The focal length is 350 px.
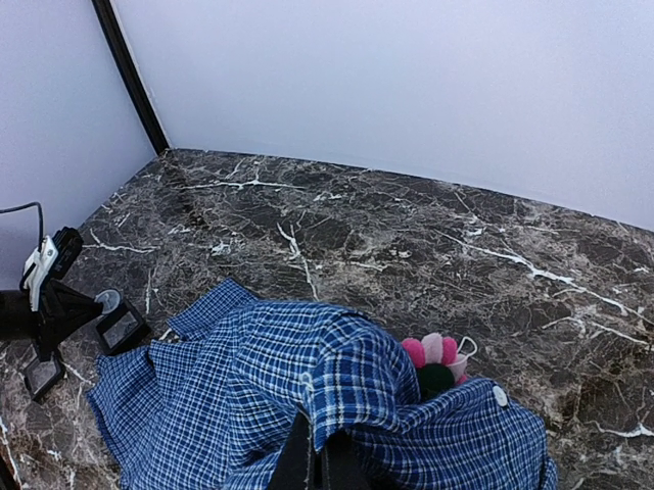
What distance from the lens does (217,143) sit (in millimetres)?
740

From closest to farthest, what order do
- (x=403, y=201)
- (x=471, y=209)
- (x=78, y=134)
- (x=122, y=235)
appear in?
(x=471, y=209) < (x=403, y=201) < (x=122, y=235) < (x=78, y=134)

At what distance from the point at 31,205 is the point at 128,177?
0.268 meters

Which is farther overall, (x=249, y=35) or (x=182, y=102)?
(x=182, y=102)

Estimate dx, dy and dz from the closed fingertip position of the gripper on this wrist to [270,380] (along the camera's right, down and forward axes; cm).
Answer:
(-1.8, -0.3, 2.6)

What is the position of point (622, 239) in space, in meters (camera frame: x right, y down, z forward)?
(0.438, -0.009, 0.371)

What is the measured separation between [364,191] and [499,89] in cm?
25.5

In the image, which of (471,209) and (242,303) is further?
(471,209)

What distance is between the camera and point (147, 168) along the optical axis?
2.477ft

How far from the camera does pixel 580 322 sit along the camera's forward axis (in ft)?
1.026

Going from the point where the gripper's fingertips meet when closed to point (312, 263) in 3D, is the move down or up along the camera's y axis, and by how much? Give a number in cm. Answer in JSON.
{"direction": "up", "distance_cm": 2.9}

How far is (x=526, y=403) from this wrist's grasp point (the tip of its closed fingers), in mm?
286

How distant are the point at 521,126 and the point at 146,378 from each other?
22.11 inches

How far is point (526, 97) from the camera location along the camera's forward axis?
37.4 centimetres

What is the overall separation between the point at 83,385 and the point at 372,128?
0.568m

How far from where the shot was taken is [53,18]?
1.578ft

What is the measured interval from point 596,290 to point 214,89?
72.3 cm

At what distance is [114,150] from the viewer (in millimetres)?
724

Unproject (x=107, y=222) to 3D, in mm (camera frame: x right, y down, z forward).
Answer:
(-431, -49, 628)

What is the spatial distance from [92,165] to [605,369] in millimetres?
972

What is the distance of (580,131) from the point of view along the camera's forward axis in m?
0.358

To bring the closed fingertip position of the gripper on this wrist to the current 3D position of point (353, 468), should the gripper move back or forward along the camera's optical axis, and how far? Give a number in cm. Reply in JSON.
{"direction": "back", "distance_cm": 3.0}

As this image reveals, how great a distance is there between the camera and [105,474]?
27.8 centimetres

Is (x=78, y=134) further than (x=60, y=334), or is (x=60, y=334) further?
(x=78, y=134)

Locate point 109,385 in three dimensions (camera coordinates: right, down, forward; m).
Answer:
(-0.236, 0.158, 0.327)

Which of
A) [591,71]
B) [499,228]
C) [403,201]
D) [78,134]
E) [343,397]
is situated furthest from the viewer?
[78,134]

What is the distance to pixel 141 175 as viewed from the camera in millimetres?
738
